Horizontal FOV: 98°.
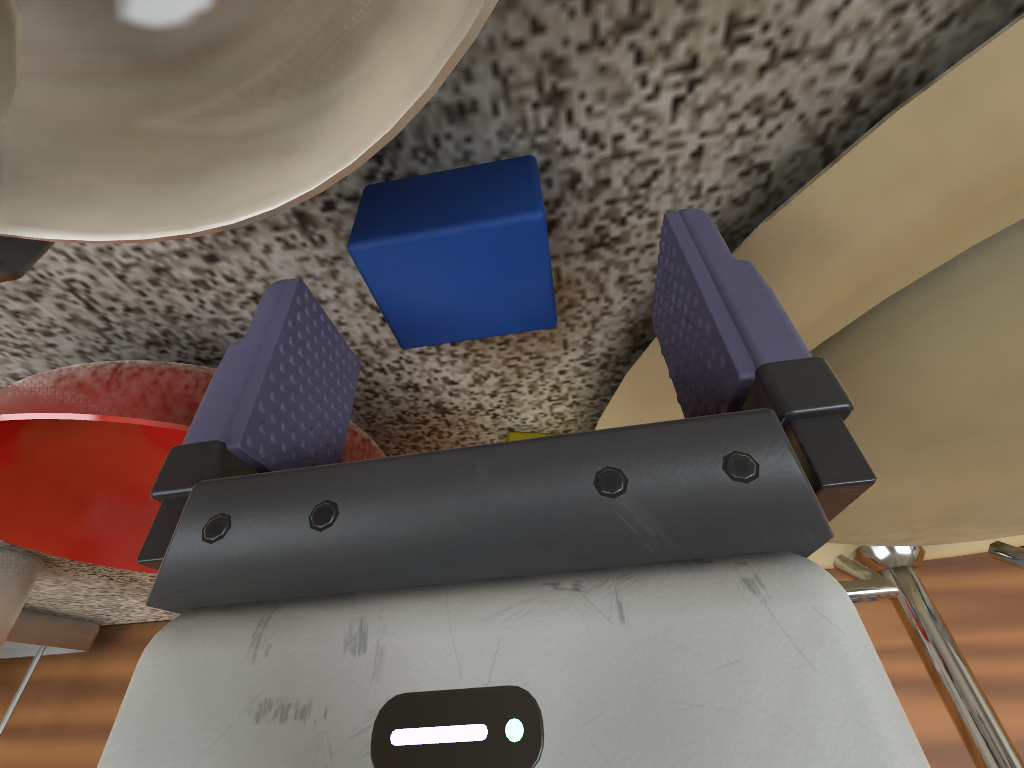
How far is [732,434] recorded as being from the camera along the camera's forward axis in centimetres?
6.4

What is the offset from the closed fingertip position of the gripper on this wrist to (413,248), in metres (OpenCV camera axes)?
(-0.018, -0.009, -0.019)

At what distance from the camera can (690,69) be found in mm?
108

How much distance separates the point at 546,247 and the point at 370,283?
4.7 cm

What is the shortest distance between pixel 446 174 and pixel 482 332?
0.045m

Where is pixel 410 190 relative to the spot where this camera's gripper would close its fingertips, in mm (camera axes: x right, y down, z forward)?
(-21, -28, -9)

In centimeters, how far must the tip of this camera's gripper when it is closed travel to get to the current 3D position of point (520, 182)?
3.2

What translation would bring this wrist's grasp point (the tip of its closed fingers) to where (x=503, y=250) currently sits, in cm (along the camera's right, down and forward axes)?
(0.4, -0.9, -1.7)

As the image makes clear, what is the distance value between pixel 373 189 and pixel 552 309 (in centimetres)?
6.0

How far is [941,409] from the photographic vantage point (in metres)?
0.181

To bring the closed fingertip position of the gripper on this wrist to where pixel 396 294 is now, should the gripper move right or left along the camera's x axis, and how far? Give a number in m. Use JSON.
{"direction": "left", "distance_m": 0.025}

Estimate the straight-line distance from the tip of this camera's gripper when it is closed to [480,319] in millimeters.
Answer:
6

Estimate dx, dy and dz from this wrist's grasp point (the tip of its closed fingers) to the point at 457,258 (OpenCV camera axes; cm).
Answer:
(-0.7, -0.7, -1.6)

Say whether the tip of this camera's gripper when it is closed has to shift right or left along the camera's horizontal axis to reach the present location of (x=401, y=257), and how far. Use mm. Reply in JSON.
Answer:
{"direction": "left", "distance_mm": 21}

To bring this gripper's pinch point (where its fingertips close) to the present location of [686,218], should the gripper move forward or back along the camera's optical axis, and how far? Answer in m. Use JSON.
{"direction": "back", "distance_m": 0.024}

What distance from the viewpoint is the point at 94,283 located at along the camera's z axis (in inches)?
5.91

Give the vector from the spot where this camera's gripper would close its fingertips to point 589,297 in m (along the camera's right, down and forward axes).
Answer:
(0.035, -0.008, 0.036)

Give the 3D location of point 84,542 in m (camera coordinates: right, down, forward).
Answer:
(-0.215, 0.080, 0.223)

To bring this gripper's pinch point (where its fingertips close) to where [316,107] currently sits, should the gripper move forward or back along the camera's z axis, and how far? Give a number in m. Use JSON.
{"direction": "back", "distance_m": 0.052}

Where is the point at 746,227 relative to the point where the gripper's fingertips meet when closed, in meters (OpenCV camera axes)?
(0.083, -0.026, 0.015)
